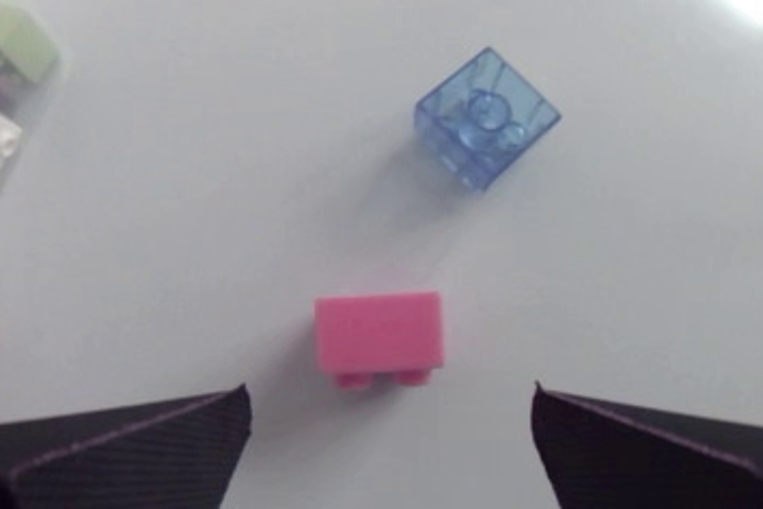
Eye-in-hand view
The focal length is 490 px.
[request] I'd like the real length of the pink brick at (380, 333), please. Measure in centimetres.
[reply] About 3.1 cm.
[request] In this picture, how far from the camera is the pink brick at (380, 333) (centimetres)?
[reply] Looks like 11.9 cm.
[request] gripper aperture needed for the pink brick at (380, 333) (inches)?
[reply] Looks like 0.8 in.
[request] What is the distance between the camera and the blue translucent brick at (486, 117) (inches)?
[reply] Looks like 5.3 in.
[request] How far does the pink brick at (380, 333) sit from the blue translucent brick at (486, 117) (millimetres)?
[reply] That's roughly 69 mm.
